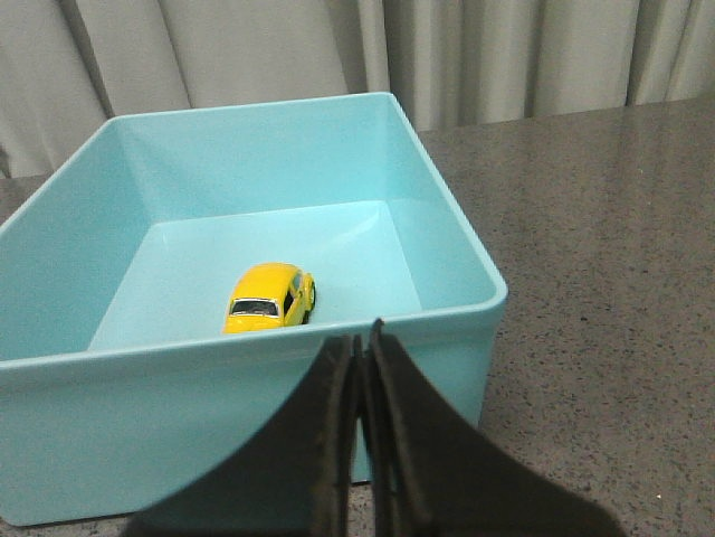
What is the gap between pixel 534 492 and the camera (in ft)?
0.204

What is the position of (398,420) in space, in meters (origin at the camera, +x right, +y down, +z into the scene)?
(0.006, 0.026, 0.081)

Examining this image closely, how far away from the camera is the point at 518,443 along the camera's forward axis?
0.893 feet

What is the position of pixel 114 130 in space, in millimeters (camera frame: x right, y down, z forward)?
(-199, -92, 450)

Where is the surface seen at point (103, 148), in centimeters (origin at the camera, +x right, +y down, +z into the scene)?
(-19.6, -7.3, 42.4)

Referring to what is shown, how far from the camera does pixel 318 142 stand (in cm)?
48.2

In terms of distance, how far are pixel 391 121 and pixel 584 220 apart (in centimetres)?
18.1

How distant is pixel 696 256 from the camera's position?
1.310 feet

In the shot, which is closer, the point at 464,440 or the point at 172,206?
the point at 464,440

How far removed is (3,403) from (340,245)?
27.8 cm

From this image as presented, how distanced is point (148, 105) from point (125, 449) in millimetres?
485

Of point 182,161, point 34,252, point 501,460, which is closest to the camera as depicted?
point 501,460

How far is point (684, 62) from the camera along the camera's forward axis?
2.289 ft

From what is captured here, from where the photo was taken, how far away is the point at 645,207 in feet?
1.547

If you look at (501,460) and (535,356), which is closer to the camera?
(501,460)

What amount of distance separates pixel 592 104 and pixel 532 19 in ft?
0.455

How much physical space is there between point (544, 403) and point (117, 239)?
0.325m

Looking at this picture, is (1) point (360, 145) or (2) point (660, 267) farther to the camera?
(1) point (360, 145)

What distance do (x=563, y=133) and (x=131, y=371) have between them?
1.883ft

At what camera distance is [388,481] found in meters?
0.089

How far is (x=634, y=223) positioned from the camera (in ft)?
1.478

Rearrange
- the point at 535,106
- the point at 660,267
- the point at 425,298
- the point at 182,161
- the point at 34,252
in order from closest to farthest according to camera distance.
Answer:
the point at 34,252, the point at 425,298, the point at 660,267, the point at 182,161, the point at 535,106

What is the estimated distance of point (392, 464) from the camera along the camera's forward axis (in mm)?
82
